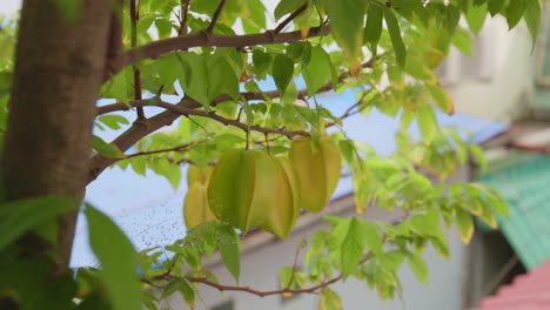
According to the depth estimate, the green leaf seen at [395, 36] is 1.0 m from the camera.
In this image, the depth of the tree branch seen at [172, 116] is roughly 1.2 m.
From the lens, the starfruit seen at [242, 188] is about 1.2 m away.
